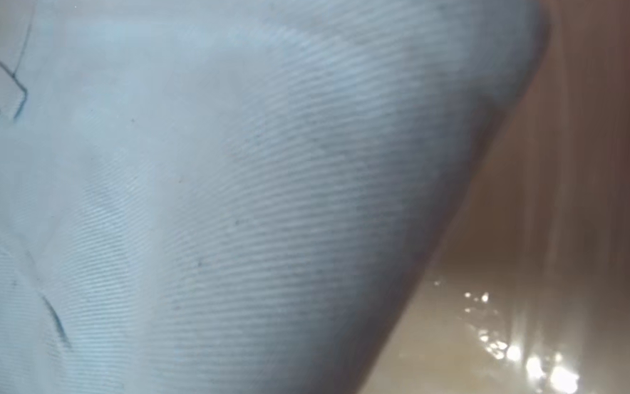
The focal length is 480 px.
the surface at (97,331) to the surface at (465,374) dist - 11.1 centimeters
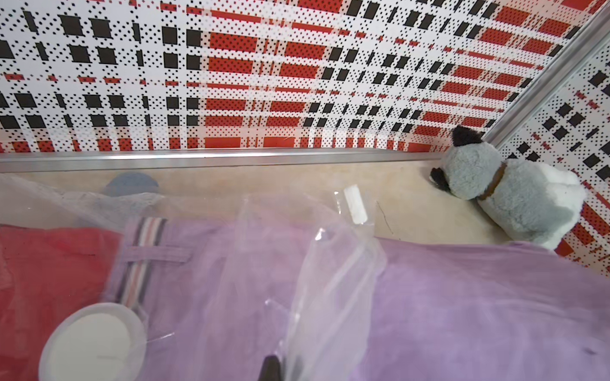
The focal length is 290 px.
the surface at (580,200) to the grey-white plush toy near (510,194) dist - 9.5 centimeters
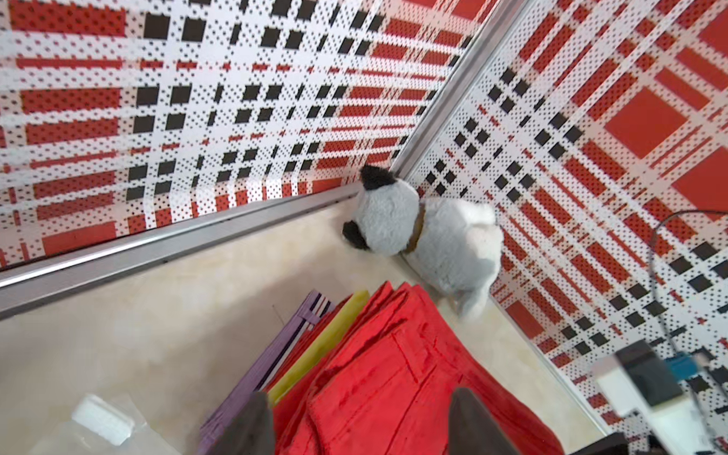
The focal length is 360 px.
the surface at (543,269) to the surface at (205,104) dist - 59.9 centimeters
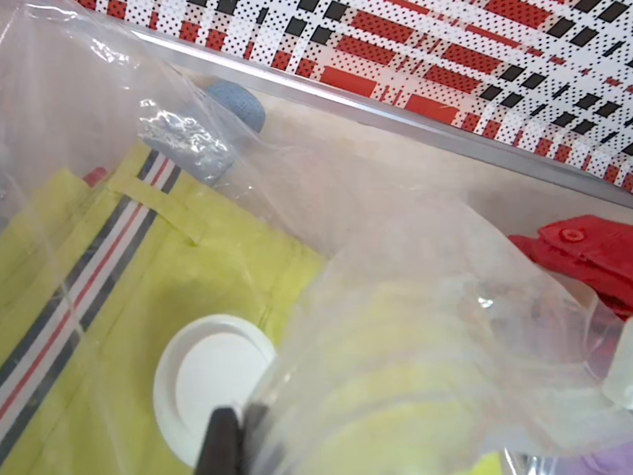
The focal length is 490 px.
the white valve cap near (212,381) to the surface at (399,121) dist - 44.4 centimeters
